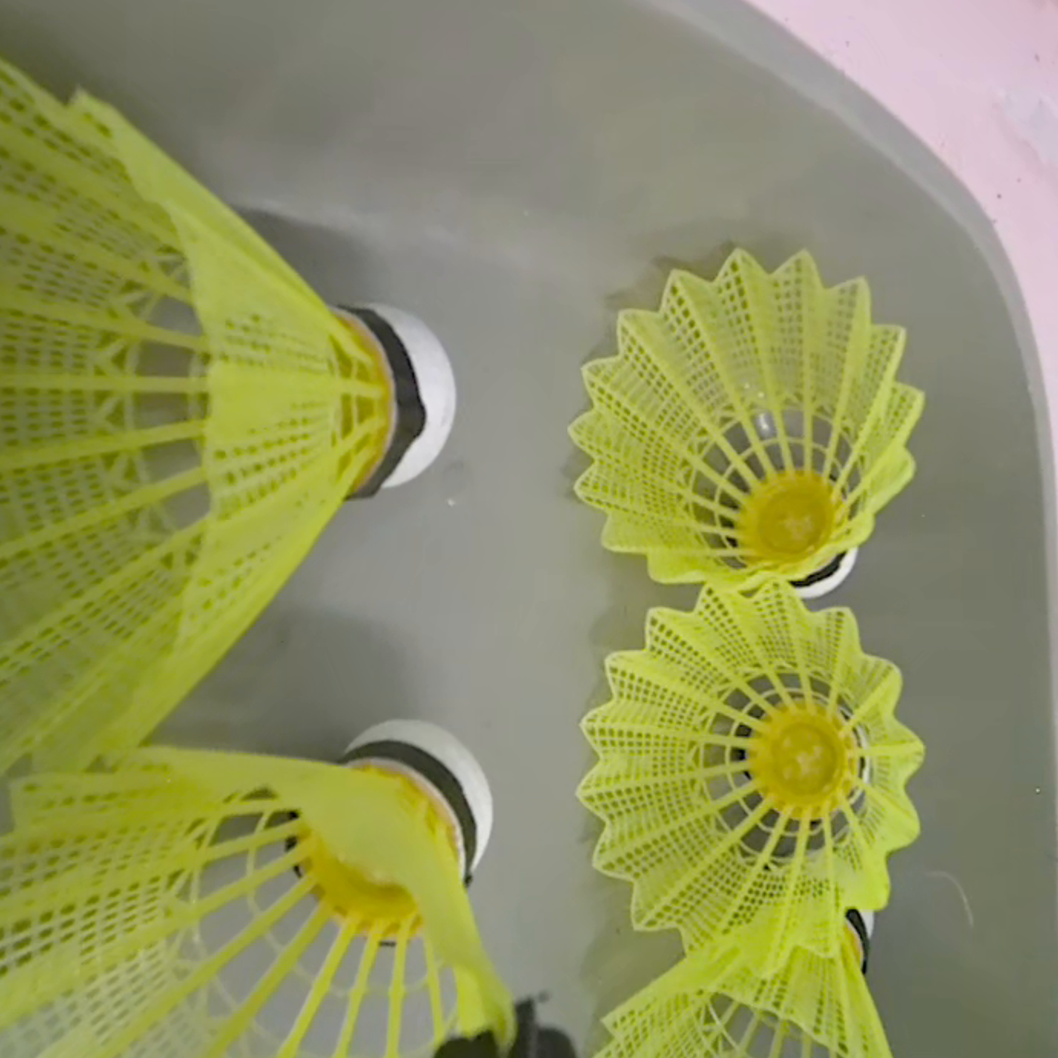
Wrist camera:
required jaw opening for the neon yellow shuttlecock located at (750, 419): 6.0 cm
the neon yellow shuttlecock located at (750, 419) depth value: 20.8 cm
